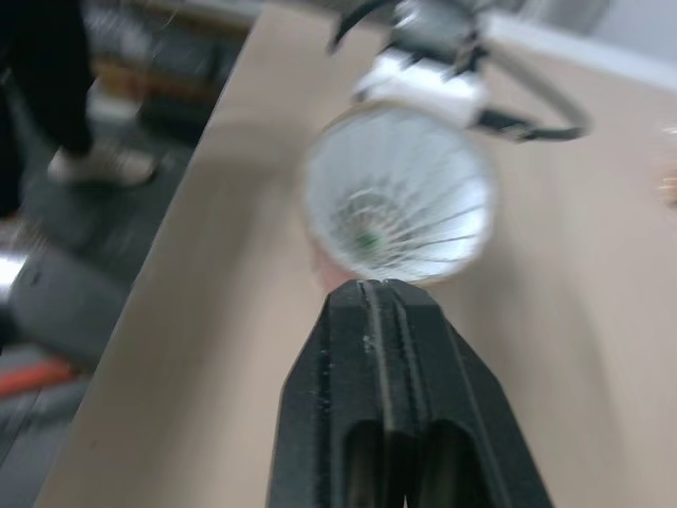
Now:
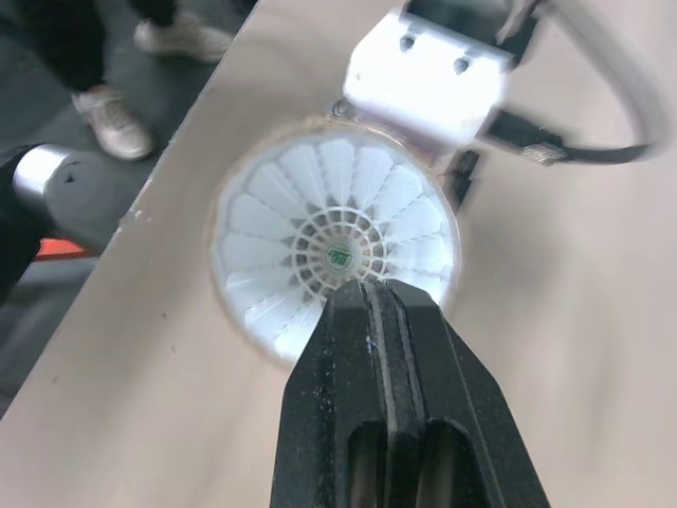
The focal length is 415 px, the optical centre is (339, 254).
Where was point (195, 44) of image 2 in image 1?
[114, 170]
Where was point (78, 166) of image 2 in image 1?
[46, 261]
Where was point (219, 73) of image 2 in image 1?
[204, 147]
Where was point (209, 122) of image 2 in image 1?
[205, 185]
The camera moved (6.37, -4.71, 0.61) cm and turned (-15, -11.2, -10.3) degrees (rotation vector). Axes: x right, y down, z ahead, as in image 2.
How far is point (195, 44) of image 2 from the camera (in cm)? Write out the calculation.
Match in image 1: (114, 170)
Lens distortion: small
With the camera's turn undone = (114, 170) rotated by (15, 11.2, 10.3) degrees = (221, 26)
Parallax in x = 221 − 195 = 26 px
Pixels from centre = 221 − 339 = -118 px
Depth = (focal length × move right − pixels from centre × move ahead) / parallax = (415 × 6.37 − (-118) × 0.61) / 26 = (2643.55 − (-71.98)) / 26 = 2715.53 / 26 = 104.4 cm
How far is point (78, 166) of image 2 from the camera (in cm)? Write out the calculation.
Match in image 1: (46, 261)
Lens distortion: small
With the camera's turn undone = (46, 261) rotated by (15, 11.2, 10.3) degrees = (157, 113)
Parallax in x = 157 − 78 = 79 px
Pixels from centre = 157 − 339 = -182 px
Depth = (focal length × move right − pixels from centre × move ahead) / parallax = (415 × 6.37 − (-182) × 0.61) / 79 = (2643.55 − (-111.02)) / 79 = 2754.57 / 79 = 34.9 cm
